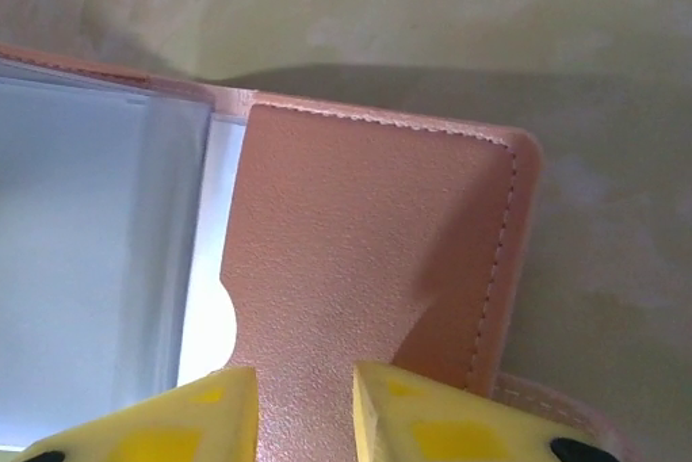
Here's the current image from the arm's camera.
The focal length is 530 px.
To get my fingers lined up with the point at pixel (61, 249), which way and how far do I move sideways? (in cm) Positive means left.
5.8

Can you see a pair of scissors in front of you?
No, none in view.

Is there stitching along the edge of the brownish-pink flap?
Yes, a line of stitches runs along its edge.

So how far away from us is the point at pixel (61, 249) in this picture? (in cm)
12.6

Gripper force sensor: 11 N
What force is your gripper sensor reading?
My gripper force sensor reads 11 N.

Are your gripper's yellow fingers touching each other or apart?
My yellow fingers are apart, with a gap between them.

